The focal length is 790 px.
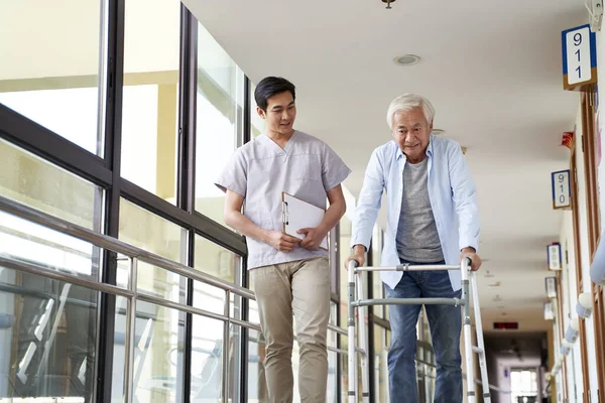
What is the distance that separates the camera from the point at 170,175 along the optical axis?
4.50m

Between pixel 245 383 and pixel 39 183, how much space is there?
2587 mm

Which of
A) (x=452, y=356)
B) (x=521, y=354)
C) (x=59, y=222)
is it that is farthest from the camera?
(x=521, y=354)

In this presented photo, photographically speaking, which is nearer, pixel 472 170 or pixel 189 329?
pixel 189 329

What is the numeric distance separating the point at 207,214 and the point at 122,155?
1.21 meters

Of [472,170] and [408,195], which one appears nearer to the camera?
[408,195]

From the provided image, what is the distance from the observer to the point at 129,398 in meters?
2.45

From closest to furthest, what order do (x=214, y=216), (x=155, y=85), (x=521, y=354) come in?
(x=155, y=85) → (x=214, y=216) → (x=521, y=354)

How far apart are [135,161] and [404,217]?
5.55 ft

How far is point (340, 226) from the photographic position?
890 cm

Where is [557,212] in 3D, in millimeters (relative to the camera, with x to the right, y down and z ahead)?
(3118, 130, 9656)

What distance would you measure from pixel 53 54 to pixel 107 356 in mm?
1306

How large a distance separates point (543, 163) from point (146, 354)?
501cm

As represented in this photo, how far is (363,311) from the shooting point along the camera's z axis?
3.11 m

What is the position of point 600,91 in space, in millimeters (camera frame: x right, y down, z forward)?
(1591, -590, 4211)

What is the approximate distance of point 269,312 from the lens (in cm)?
267

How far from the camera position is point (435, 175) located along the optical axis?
288 cm

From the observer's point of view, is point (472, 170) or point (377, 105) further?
point (472, 170)

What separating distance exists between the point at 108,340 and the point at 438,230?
5.02ft

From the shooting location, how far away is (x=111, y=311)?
11.3ft

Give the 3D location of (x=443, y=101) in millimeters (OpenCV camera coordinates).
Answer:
(1076, -767, 6031)

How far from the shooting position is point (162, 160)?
438cm

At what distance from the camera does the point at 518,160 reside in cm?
758
